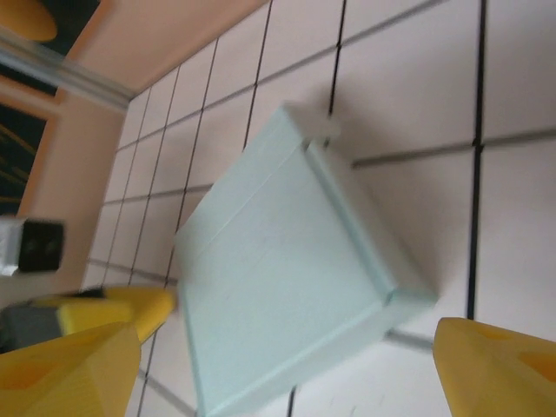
[request] The point at column 355, row 95 is how far from the camera?
[reply] 9.3 inches
[request] the depth at the point at column 354, row 175?
[reply] 8.5 inches
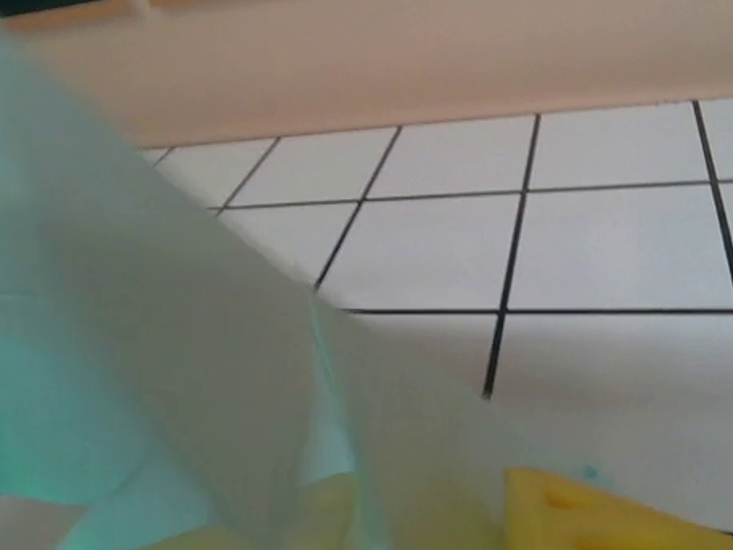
[request] The point at column 651, row 377 is how far from the camera?
[reply] 9.2 inches
[request] the depth at the point at column 68, row 39?
[reply] 21.8 inches
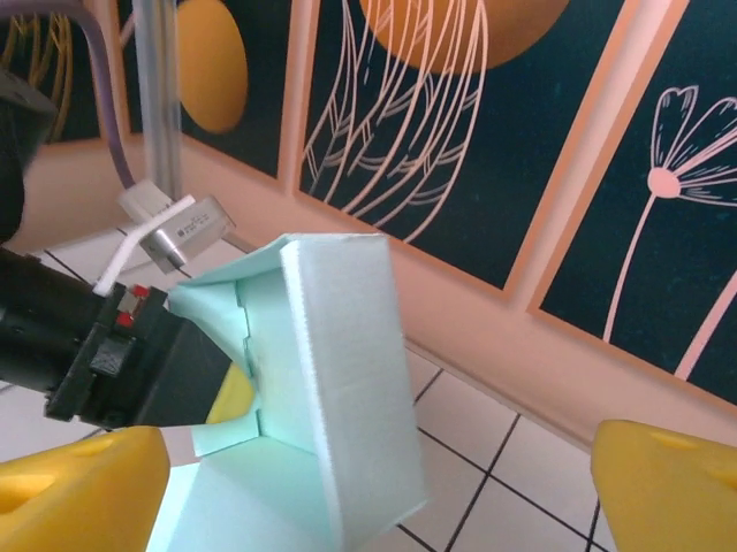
[request] The point at column 70, row 331 is how far from the camera?
[reply] 8.1 inches
[request] the depth at the point at column 236, row 90?
[reply] 24.8 inches
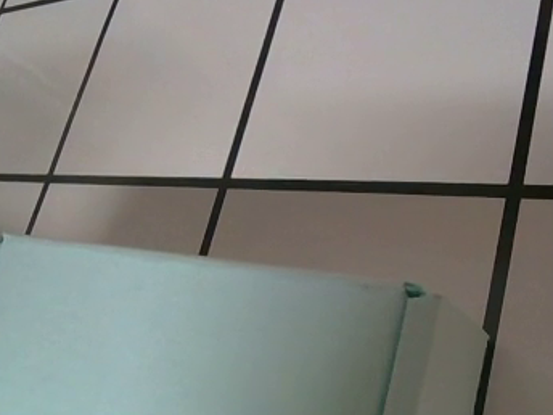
[request] The point at column 529, row 142 is how far from the camera?
[reply] 6.6 inches
[request] the depth at the point at column 515, row 312?
[reply] 6.0 inches
